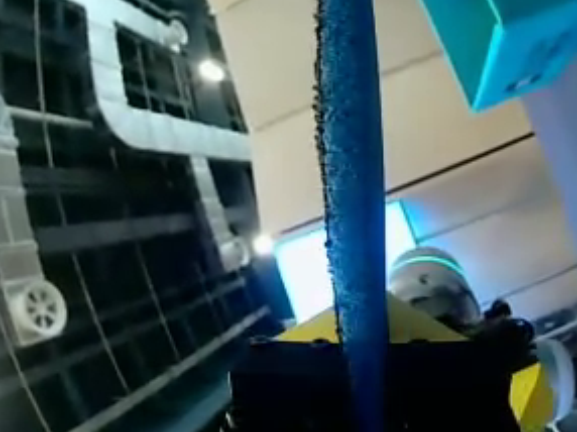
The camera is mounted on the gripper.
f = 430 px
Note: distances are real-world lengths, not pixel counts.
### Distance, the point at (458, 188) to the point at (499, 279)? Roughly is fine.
53 centimetres.

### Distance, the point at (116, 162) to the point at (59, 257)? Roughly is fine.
155 centimetres.

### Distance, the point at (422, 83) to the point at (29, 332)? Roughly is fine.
404 centimetres.

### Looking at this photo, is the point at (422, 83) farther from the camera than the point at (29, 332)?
No.

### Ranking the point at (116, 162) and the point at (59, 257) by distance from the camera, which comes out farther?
The point at (116, 162).

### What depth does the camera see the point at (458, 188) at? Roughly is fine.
180 centimetres.

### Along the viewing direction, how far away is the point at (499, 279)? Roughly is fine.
190 centimetres.

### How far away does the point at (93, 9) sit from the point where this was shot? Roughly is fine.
495 centimetres.

